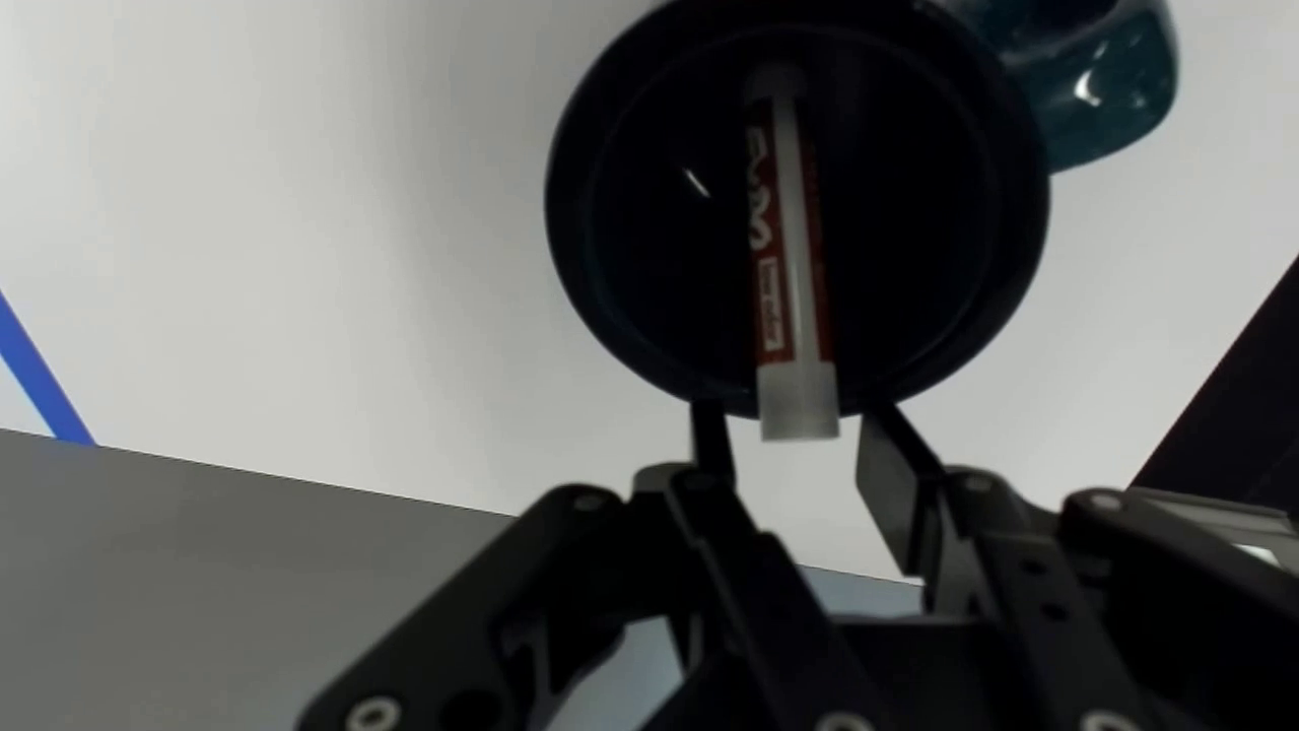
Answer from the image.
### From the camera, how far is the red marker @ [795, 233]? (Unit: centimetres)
17 centimetres.

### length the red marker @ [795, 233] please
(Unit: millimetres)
Best guess, 89 millimetres.

